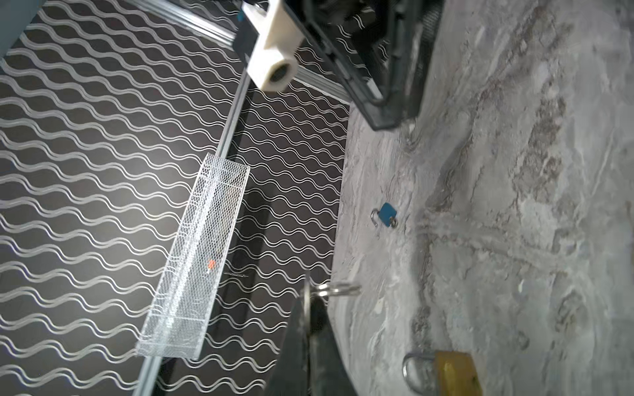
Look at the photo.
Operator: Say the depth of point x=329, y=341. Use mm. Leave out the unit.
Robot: 66
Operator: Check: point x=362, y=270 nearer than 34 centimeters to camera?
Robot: No.
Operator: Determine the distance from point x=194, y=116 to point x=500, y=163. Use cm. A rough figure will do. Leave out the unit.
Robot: 74
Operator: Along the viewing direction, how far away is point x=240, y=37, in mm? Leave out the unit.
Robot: 173
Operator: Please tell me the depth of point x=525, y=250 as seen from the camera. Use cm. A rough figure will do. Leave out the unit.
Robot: 25
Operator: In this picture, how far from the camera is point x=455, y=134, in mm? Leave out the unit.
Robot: 379
